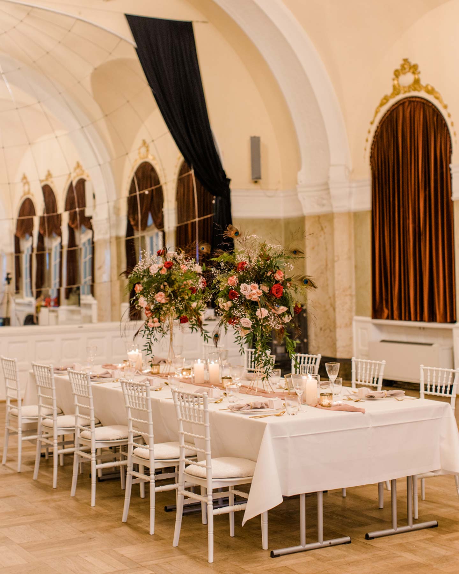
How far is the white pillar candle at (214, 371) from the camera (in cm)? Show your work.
Edges: (212, 361), (213, 384)
Real span ≈ 18.0 cm
Span in the image = √((213 − 212)² + (384 − 361)²) = 23 px
Focal length ≈ 750 px
Distance from the camera = focal length × real span ÷ span in the image = 750 × 18.0 ÷ 23 = 587.0 cm
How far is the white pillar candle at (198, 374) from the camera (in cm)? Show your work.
Edges: (198, 362), (198, 384)
Real span ≈ 16.7 cm
Span in the image = 384 − 362 = 22 px
Distance from the camera = focal length × real span ÷ span in the image = 750 × 16.7 ÷ 22 = 569.3 cm
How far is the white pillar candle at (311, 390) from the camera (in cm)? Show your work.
Edges: (310, 375), (311, 406)
Real span ≈ 19.9 cm
Span in the image = √((311 − 310)² + (406 − 375)²) = 31 px
Distance from the camera = focal length × real span ÷ span in the image = 750 × 19.9 ÷ 31 = 481.5 cm
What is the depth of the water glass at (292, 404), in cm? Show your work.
Edges: (292, 395), (292, 415)
Real span ≈ 11.9 cm
Span in the image = 415 − 395 = 20 px
Distance from the camera = focal length × real span ÷ span in the image = 750 × 11.9 ÷ 20 = 446.2 cm
